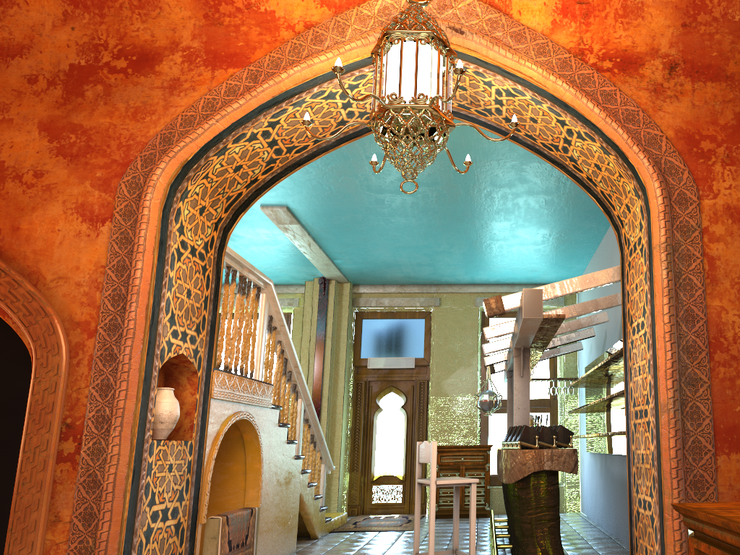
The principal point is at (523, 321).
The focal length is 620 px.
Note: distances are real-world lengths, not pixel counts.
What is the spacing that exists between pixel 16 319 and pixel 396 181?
418cm

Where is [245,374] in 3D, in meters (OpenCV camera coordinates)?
(-2.79, 0.54, 6.31)

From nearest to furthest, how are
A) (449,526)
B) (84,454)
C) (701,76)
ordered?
(84,454)
(701,76)
(449,526)

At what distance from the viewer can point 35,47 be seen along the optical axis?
4.57m

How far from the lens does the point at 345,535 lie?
913 centimetres

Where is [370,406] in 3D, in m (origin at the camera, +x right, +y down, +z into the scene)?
(-2.87, 1.66, 12.06)

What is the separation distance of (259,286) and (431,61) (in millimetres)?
3983

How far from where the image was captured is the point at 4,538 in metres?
4.67

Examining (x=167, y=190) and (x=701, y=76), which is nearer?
(x=167, y=190)

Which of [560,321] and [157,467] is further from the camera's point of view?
[560,321]

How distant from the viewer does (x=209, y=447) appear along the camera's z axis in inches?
208

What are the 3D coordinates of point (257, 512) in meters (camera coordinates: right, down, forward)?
(-2.60, 1.93, 6.21)

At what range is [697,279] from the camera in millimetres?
4470

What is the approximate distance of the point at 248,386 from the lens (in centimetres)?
609

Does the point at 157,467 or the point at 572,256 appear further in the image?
the point at 572,256

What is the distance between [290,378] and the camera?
7.71 meters

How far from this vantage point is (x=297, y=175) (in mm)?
7283

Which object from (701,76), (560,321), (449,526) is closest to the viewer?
(701,76)

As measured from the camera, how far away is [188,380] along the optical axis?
5.03 m

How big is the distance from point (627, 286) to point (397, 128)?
2548 millimetres

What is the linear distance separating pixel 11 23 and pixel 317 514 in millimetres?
6519

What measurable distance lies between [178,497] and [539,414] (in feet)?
26.1

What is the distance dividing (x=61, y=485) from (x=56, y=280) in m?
1.40
